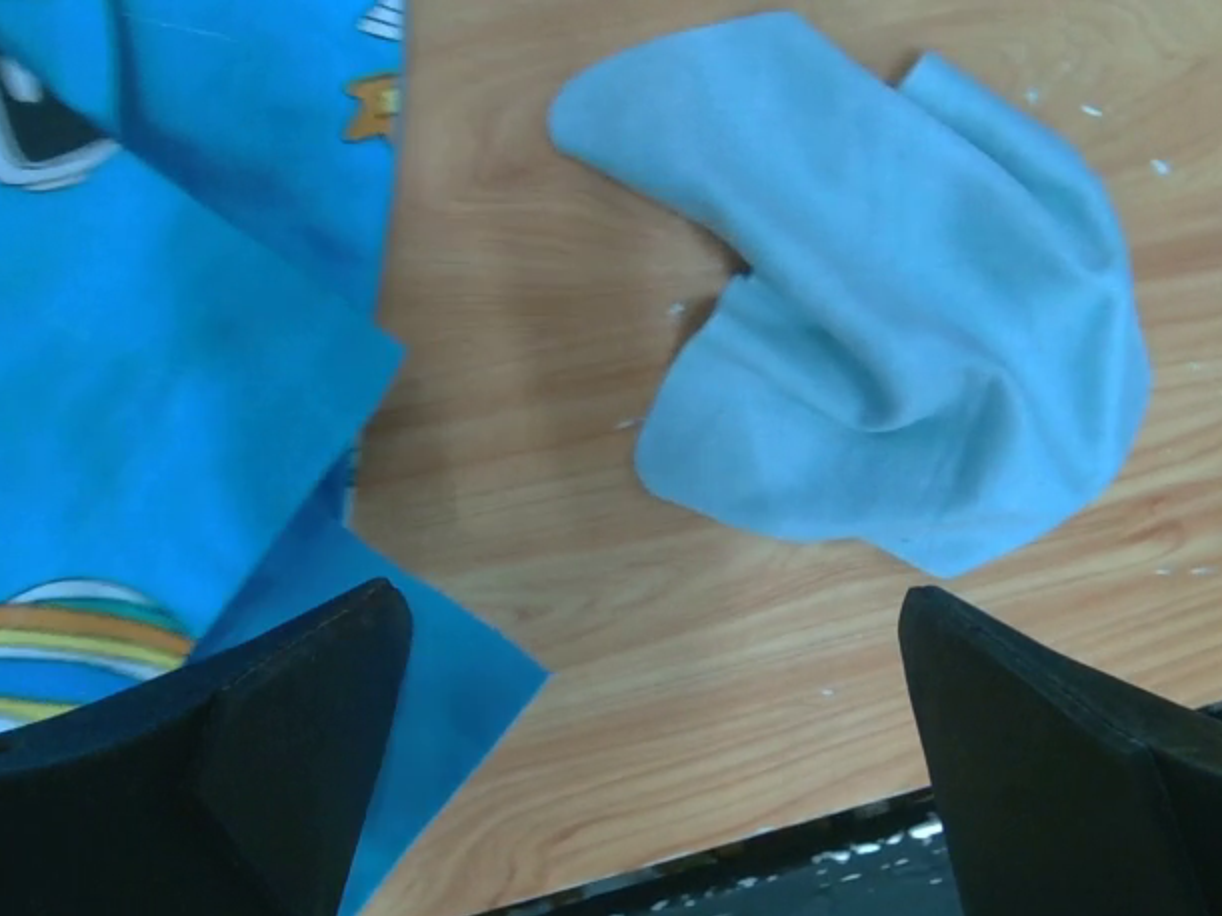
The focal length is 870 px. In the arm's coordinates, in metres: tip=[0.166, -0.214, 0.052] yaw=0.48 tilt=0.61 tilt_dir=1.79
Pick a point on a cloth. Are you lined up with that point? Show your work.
Cloth: at (905, 395)
Going straight down, the gripper lands at: (618, 518)
Error right in the image ≈ 0.055 m
Error up in the image ≈ 0.030 m
Image right, in the arm's axes = (cos(yaw), sin(yaw)) = (cos(0.48), sin(0.48)) = (0.887, 0.462)
Image up, in the arm's axes = (-sin(yaw), cos(yaw)) = (-0.462, 0.887)
Move = error right × image right + error up × image up = 0.055 × (0.887, 0.462) + 0.030 × (-0.462, 0.887) = (0.035, 0.052) m
New position = tip + move = (0.166, -0.214) + (0.035, 0.052) = (0.201, -0.162) m
Length of the move = √(0.035² + 0.052²) = 0.063 m
Lined up (within 0.02 m)? 0.063 ≥ 0.02, so no
